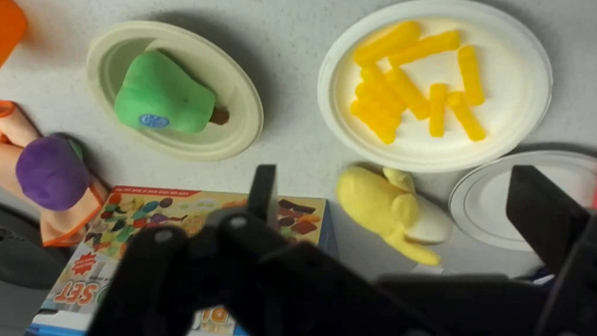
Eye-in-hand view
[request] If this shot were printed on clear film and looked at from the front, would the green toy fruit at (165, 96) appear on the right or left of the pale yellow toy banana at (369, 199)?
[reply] Left
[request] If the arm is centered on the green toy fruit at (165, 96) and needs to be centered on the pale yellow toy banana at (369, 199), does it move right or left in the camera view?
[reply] Right
